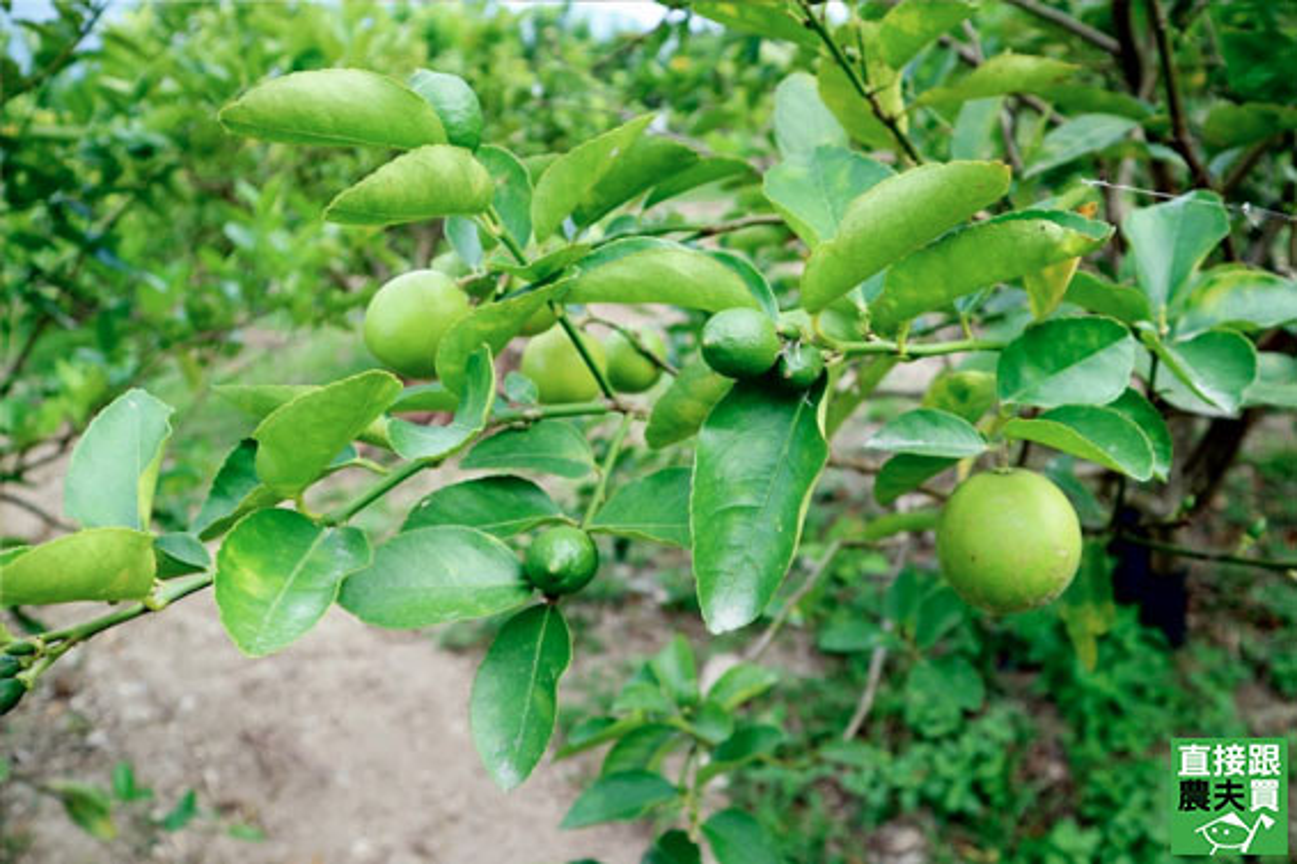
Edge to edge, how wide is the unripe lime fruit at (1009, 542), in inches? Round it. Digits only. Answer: 2
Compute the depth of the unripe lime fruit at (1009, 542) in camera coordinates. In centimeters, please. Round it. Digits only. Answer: 44
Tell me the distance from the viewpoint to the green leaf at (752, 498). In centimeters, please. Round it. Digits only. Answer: 38
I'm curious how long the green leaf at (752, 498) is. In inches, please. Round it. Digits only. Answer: 3
